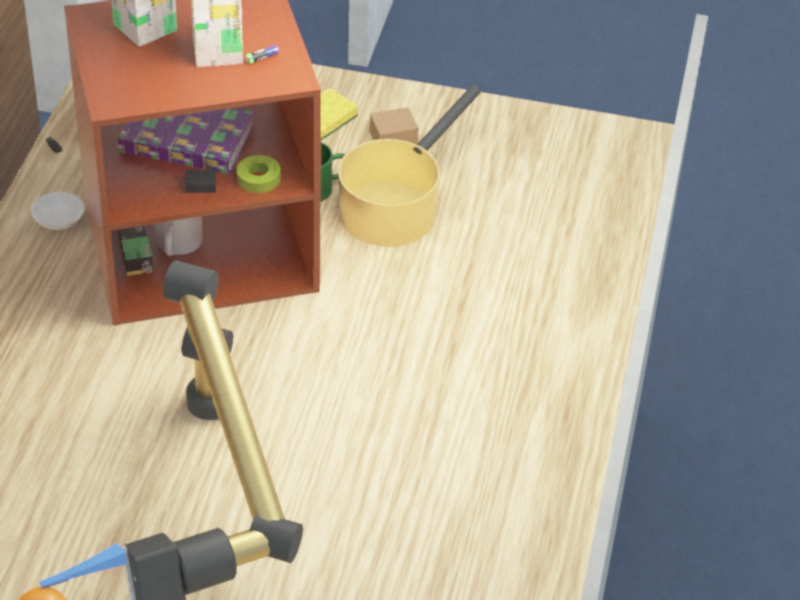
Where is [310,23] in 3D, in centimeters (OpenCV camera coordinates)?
(-23.0, -71.1, 493.2)

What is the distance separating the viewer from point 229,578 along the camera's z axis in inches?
100.76

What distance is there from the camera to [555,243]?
323.8 cm

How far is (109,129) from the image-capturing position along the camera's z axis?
3.08 meters

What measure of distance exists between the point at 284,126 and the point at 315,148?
0.20 meters

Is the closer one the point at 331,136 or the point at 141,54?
the point at 141,54

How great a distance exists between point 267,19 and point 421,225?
0.47m

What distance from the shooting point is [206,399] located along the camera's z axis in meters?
2.91

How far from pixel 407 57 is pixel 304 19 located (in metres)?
0.30

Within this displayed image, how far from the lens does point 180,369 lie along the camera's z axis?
118.23 inches

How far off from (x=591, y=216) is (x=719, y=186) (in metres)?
1.32

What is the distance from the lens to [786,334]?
4.18 metres

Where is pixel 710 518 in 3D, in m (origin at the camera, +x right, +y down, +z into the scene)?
(0.617, 0.434, 3.811)

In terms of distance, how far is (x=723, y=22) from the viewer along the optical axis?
4993 millimetres

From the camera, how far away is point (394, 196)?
3303mm

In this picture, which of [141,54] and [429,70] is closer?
[141,54]

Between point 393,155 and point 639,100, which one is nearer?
point 393,155
